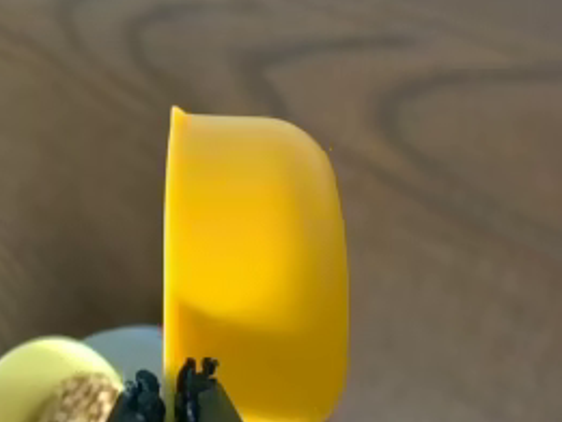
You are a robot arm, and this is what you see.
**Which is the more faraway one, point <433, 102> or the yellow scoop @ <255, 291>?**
point <433, 102>

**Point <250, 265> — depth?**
4.3 inches

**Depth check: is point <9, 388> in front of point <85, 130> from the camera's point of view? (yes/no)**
yes

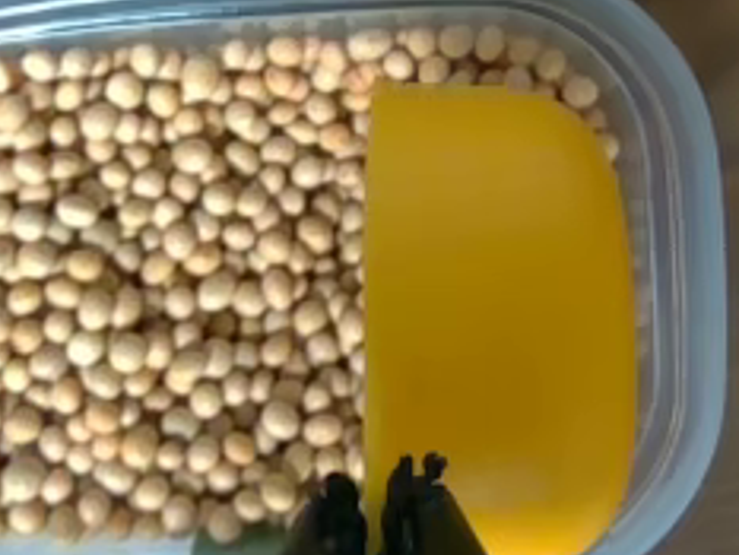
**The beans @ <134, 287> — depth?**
7.6 inches

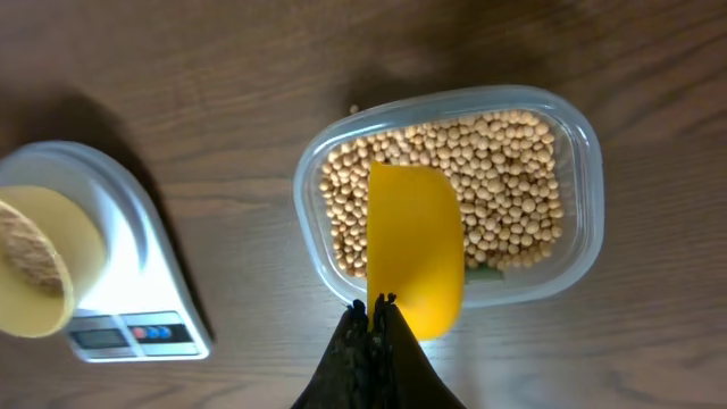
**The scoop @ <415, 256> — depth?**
4.2 inches

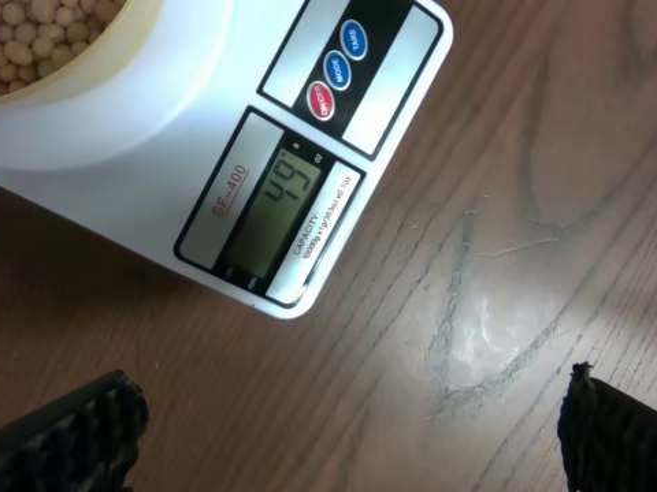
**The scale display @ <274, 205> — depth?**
7.4 inches

